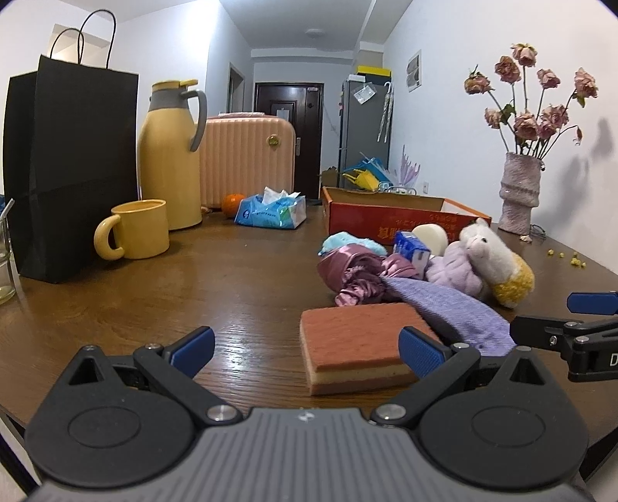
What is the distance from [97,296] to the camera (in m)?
0.281

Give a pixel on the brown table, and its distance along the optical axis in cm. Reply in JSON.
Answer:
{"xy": [154, 293], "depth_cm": 30.6}

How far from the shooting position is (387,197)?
69.9 cm

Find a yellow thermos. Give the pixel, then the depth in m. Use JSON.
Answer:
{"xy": [169, 154], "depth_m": 0.485}

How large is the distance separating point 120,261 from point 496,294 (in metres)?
0.533

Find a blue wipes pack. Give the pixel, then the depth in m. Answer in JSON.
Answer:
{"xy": [270, 210], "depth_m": 0.575}

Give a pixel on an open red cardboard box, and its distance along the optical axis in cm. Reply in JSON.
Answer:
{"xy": [386, 216], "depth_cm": 48.7}

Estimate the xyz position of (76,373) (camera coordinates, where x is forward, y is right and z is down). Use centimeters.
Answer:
(6.6, -7.5, 3.8)

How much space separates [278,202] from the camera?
58.5 centimetres

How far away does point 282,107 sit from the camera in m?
4.502

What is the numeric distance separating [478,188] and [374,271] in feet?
4.407

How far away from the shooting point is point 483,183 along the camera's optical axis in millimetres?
1238

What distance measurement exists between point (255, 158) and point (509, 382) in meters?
0.689

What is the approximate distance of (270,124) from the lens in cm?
63.7

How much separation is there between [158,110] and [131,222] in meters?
0.259

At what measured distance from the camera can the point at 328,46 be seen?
146.27 inches

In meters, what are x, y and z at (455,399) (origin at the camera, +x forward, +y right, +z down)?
(0.060, 0.038, 0.036)

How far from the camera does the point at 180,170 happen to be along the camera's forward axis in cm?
51.0

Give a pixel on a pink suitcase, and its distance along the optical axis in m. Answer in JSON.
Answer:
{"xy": [247, 151], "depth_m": 0.658}

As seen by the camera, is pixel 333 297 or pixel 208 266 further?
pixel 208 266

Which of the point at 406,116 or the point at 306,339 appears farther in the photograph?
the point at 406,116

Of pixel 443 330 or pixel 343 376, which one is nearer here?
pixel 343 376

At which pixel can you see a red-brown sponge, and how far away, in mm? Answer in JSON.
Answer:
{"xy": [355, 340], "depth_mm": 197}
